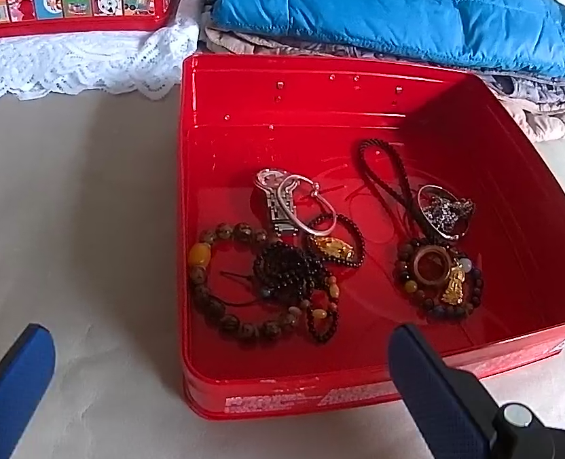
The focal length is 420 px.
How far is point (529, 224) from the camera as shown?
10.69 inches

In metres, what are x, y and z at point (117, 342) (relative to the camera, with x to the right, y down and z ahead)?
(-0.088, 0.062, 0.207)

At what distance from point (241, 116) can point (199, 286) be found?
0.155 metres

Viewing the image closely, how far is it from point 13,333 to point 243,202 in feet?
0.561

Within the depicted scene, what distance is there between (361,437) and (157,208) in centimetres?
18.9

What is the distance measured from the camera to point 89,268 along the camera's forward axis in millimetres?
231

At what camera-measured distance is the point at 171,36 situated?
13.64 inches

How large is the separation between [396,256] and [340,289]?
1.94 inches

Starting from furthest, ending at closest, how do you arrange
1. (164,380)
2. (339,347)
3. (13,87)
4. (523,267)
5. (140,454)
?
(13,87) → (523,267) → (339,347) → (164,380) → (140,454)

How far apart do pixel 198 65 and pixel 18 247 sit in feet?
0.580

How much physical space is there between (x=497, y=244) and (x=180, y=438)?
0.256 meters

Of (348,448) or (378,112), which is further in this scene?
(378,112)

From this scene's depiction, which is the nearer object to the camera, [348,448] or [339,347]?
[348,448]

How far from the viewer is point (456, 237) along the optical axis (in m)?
0.282

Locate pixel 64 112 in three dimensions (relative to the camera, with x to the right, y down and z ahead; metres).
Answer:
(-0.187, -0.102, 0.317)

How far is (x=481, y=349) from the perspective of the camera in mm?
163

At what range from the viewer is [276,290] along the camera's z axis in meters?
0.236

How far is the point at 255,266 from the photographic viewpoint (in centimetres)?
24.2

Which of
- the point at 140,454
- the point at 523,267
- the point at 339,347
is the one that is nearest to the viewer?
the point at 140,454

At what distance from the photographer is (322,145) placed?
0.329 metres

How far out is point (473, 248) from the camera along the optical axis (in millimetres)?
286

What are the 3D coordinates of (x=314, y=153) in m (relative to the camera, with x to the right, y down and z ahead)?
(0.025, -0.059, 0.322)

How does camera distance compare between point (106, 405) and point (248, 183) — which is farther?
point (248, 183)
